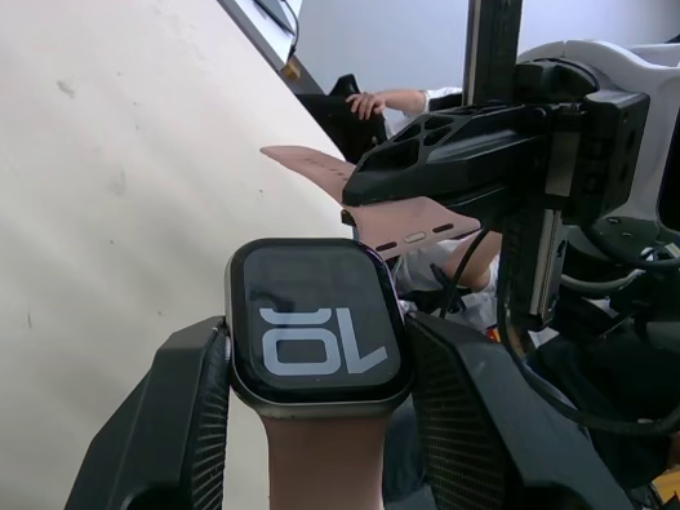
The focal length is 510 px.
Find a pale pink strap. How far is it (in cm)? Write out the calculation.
Location: (324, 461)
Edge pixels: (269, 504), (379, 502)
Apparent size = √((379 - 269)² + (504 - 502)²) = 110 px
Real size ≈ 2.1 cm
Distance from the camera = focal length × real size / apparent size = 510 × 2.1 / 110 = 9.7 cm
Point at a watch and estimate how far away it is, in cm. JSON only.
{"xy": [321, 358], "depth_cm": 9.1}
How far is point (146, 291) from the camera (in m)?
0.22
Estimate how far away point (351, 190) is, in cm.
13.6
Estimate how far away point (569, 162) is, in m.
0.15
